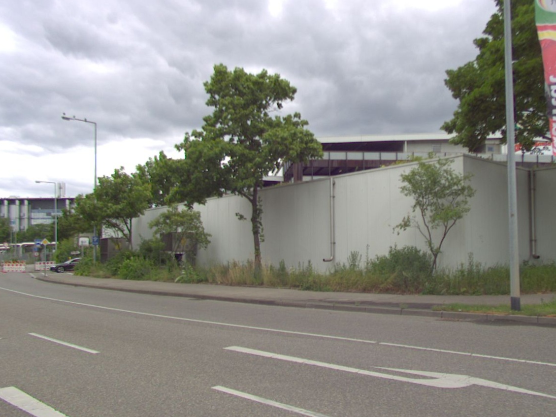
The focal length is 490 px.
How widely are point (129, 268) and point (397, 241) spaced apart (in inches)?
696

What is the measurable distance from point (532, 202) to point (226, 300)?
12.6 metres

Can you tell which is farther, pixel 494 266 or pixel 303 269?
pixel 303 269

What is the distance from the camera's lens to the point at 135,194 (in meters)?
33.9

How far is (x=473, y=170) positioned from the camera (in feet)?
54.3

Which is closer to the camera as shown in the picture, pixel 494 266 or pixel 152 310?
pixel 152 310

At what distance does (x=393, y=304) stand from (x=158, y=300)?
28.7 feet

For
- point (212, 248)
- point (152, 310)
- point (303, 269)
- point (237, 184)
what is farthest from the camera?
point (212, 248)

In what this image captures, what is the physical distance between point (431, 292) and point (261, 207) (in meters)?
9.95

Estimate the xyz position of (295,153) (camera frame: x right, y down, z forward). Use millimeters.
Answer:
(687, -2070, 19417)

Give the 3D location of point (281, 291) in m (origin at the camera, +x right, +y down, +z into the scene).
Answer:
(0.13, 2.92, 17.76)

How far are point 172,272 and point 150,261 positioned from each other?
5.18 m

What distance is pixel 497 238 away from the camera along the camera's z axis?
56.7ft

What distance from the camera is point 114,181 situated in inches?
1233

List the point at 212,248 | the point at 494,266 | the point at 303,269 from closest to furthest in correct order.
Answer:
the point at 494,266 < the point at 303,269 < the point at 212,248

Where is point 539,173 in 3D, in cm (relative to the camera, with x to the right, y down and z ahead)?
(1040, -136, 1904)

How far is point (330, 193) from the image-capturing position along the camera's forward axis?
68.6ft

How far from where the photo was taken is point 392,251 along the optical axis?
17467mm

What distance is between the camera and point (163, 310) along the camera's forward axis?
44.7ft

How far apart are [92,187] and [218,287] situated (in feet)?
67.7

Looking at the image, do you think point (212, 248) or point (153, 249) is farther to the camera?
point (153, 249)

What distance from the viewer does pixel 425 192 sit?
1728cm

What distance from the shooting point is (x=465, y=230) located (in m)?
16.0
